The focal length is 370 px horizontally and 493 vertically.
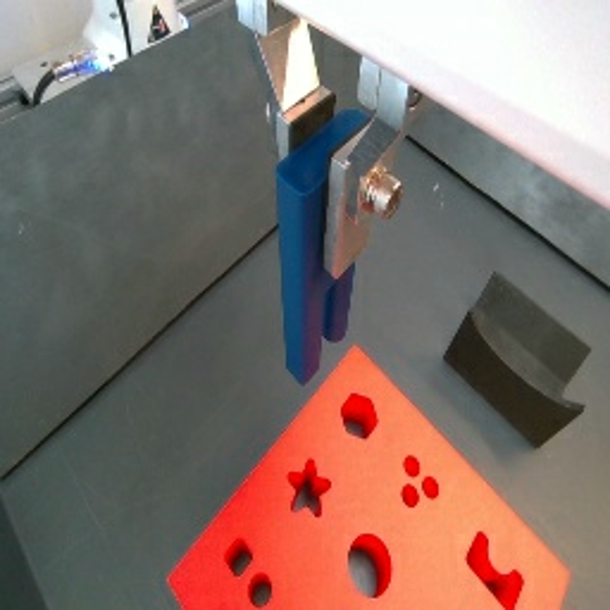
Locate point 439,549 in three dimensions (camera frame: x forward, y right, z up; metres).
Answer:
(0.302, 0.116, -0.148)

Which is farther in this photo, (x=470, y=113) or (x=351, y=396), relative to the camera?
(x=351, y=396)

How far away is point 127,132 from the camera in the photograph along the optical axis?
0.393 metres

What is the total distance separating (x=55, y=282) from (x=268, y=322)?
0.732 feet

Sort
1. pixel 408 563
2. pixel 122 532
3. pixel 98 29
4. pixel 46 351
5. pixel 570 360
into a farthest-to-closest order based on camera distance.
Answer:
pixel 98 29 > pixel 570 360 > pixel 46 351 > pixel 122 532 > pixel 408 563

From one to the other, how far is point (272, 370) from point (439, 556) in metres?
0.213

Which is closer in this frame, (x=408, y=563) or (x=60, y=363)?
(x=408, y=563)

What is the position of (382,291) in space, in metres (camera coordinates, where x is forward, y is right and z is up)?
(0.480, 0.109, 0.015)

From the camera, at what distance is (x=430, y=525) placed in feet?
1.018

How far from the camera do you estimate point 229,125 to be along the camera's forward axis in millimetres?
462

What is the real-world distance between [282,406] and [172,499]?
5.05 inches

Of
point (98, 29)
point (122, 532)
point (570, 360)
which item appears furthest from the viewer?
point (98, 29)

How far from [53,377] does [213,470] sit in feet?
0.577

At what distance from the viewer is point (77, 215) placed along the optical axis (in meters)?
0.373

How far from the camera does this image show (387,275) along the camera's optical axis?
0.492 metres

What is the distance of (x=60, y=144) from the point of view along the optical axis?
0.358m

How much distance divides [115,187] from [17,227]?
0.303ft

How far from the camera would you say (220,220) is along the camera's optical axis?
46.7cm

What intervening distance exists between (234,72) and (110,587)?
1.411 ft

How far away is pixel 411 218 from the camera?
1.781ft

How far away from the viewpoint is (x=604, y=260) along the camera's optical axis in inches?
19.18

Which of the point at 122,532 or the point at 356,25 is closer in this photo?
the point at 356,25

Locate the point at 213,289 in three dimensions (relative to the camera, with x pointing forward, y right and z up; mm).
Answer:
(470, -106, 17)
